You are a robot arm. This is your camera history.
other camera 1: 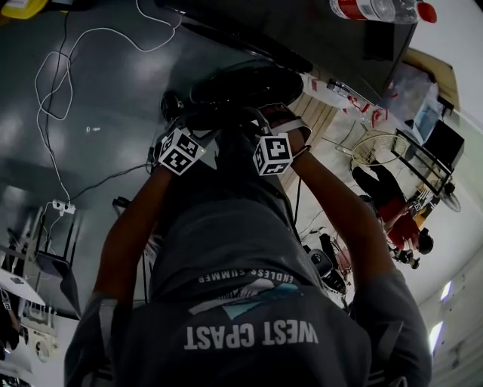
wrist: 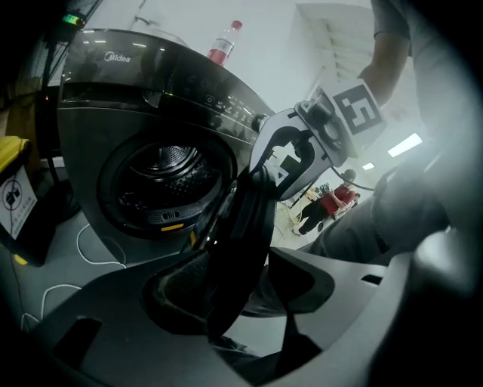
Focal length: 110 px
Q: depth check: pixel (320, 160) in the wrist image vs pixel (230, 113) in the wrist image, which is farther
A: pixel (230, 113) in the wrist image
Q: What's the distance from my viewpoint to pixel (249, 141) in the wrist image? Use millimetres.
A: 366 mm
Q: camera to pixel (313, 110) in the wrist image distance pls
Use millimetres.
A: 109 mm
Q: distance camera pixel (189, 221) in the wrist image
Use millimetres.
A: 477 mm
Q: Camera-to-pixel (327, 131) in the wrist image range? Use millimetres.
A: 116 mm
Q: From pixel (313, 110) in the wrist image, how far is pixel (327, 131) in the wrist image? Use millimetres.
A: 32 mm
